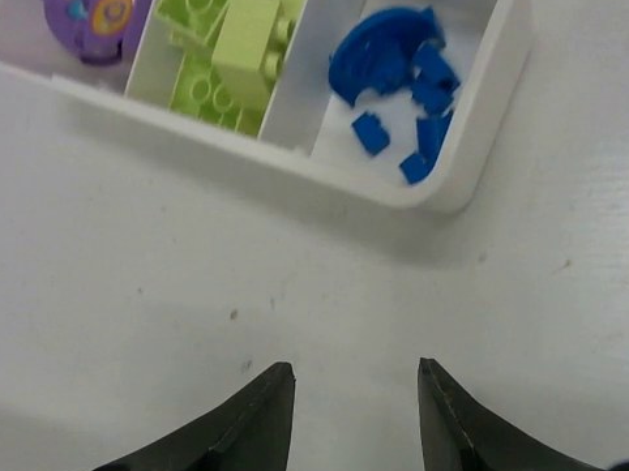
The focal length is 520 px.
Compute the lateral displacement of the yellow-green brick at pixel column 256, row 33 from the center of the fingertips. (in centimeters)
3.8 centimeters to the left

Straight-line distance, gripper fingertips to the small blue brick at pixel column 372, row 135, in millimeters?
116 millimeters

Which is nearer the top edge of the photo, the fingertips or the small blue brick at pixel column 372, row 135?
the small blue brick at pixel column 372, row 135

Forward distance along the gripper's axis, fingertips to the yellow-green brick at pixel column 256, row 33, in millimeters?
122 millimeters

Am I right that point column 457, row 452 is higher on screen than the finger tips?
no

